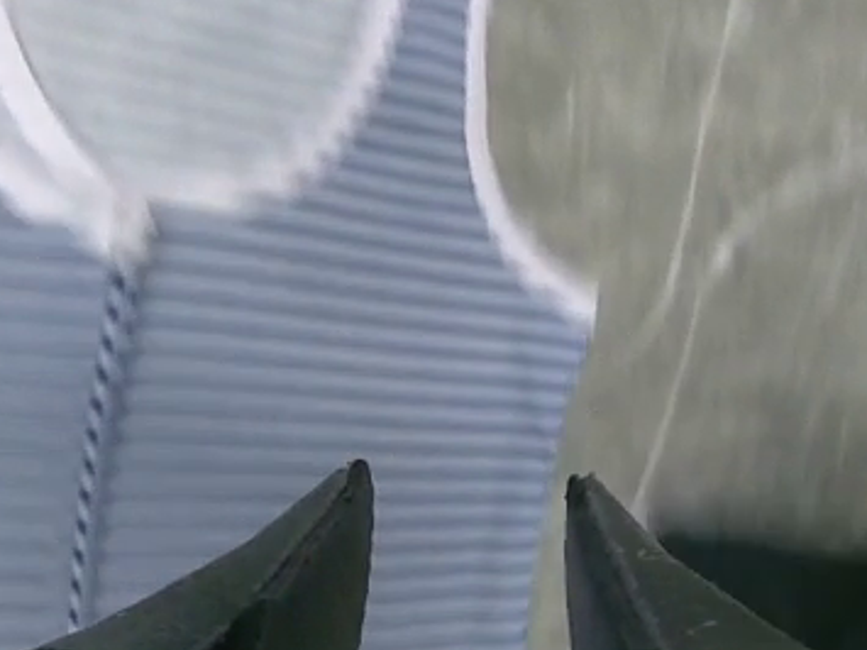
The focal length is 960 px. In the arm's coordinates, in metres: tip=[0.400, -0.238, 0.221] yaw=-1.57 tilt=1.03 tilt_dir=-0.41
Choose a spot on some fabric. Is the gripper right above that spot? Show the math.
Fabric: pixel (348, 299)
Going straight down, the gripper lands at: (149, 437)
Offset right in the image ≈ 0.070 m
Offset up in the image ≈ 0.051 m
Image right, in the arm's axes = (cos(yaw), sin(yaw)) = (cos(-1.57), sin(-1.57)) = (0.001, -1.000)
Image up, in the arm's axes = (-sin(yaw), cos(yaw)) = (1.000, 0.001)
Move = offset right × image right + offset up × image up = 0.070 × (0.001, -1.000) + 0.051 × (1.000, 0.001) = (0.051, -0.070) m
Target = tip + move = (0.400, -0.238) + (0.051, -0.070) = (0.451, -0.308) m
Distance to move = √(0.051² + (-0.070)²) = 0.087 m
Lined up (within 0.02 m)? 0.087 ≥ 0.02, so no
